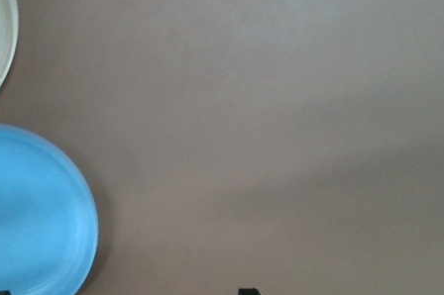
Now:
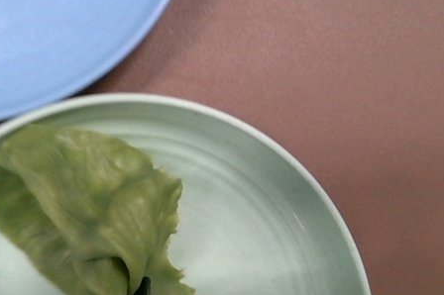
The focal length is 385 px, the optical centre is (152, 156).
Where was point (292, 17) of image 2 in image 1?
[144, 237]
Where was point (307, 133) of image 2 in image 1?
[149, 289]
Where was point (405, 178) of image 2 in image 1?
out of view
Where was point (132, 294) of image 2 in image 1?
on the gripper
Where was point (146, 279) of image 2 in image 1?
on the gripper
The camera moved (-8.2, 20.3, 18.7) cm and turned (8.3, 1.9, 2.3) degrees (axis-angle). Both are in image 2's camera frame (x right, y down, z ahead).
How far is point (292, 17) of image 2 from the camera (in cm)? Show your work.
In image 1: (144, 237)
Lens distortion: small
Without the rotation = (144, 237) rotated by (-8.3, -1.9, -2.3) degrees = (135, 298)
Parallax in y = 298 - 17 = 281 px
Pixels from centre = 298 - 156 = 142 px
Depth = (focal length · move down - pixels from centre · move ahead) / parallax = (385 · 20.3 - 142 · 18.7) / 281 = (7815.5 - 2655.4) / 281 = 5160.1 / 281 = 18.4 cm
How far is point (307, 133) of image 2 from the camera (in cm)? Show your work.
In image 1: (149, 289)
Lens distortion: small
Without the rotation = (149, 289) rotated by (-8.3, -1.9, -2.3) degrees = (142, 356)
Parallax in y = 356 - 133 = 223 px
Pixels from centre = 356 - 156 = 200 px
Depth = (focal length · move down - pixels from centre · move ahead) / parallax = (385 · 20.3 - 200 · 18.7) / 223 = (7815.5 - 3740) / 223 = 4075.5 / 223 = 18.3 cm
